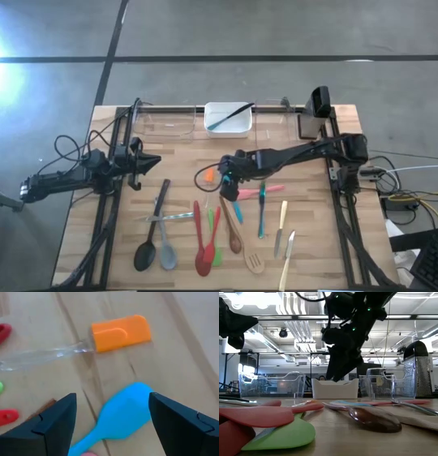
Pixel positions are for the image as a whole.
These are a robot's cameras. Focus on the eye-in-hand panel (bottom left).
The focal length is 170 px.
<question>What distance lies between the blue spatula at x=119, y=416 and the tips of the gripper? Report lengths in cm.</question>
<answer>Approx. 6.0 cm</answer>
